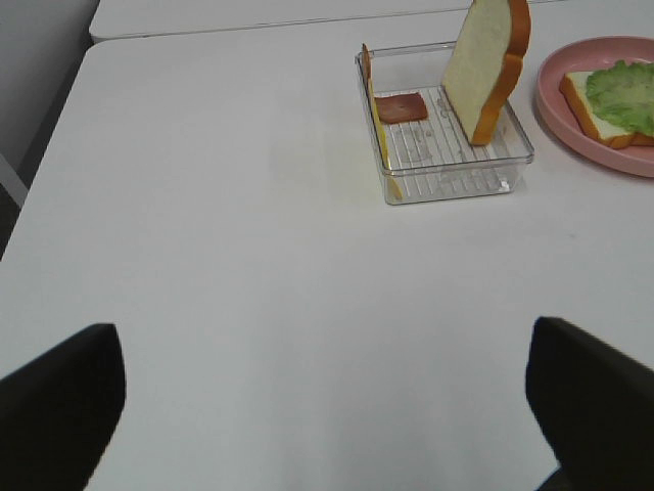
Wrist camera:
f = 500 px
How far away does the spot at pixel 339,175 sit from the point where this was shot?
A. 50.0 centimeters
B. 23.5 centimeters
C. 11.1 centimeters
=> A.
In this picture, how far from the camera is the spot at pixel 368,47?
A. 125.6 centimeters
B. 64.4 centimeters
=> B.
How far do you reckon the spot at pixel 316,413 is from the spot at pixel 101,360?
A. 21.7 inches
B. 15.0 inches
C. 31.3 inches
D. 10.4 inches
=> D.
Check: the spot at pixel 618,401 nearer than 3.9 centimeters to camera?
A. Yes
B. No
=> B.
